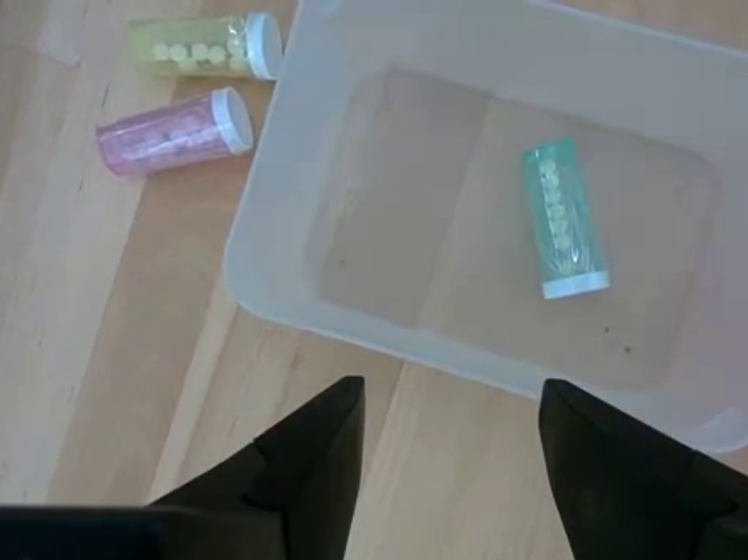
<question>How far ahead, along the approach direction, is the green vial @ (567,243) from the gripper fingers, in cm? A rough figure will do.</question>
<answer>12</answer>
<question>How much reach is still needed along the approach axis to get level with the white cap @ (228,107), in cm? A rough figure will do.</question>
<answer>15</answer>
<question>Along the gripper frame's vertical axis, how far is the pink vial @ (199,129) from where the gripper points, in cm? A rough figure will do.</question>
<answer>5 up</answer>
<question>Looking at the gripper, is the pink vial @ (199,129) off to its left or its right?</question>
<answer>left</answer>
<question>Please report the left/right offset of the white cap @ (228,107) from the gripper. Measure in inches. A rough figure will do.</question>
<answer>3 left</answer>
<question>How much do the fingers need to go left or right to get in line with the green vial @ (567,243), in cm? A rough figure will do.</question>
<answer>5 right</answer>
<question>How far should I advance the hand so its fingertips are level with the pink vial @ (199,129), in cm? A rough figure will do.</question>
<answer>15</answer>
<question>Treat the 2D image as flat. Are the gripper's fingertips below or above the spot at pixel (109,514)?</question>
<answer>above</answer>
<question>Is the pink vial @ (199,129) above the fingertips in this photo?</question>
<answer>yes</answer>
